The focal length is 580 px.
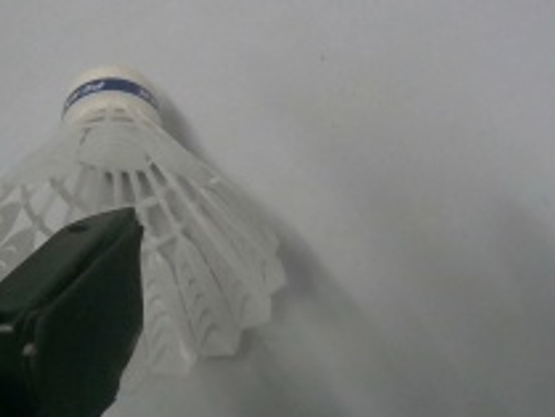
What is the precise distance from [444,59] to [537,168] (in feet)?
0.148

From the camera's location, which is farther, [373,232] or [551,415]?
[373,232]

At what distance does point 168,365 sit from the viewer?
5.42 inches

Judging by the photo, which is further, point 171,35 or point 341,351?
point 171,35

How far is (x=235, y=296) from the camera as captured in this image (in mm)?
141

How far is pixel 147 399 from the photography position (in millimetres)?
134

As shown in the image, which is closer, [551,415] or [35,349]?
[35,349]

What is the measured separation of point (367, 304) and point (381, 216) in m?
0.024

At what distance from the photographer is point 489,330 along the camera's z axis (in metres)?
0.134

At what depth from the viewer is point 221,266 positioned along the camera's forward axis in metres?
0.144

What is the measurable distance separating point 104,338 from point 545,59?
0.499 ft

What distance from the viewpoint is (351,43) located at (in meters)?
0.182

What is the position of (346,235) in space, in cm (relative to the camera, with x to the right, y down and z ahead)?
(1.8, 0.7, 14.9)

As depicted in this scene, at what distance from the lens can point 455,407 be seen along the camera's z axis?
126 mm

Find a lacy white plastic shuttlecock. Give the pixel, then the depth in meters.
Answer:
[173,229], 0.148 meters

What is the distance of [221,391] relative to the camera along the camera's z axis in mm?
133

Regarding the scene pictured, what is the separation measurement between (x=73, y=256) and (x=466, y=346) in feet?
0.305

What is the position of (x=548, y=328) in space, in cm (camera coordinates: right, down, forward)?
(6.4, 2.8, 13.3)
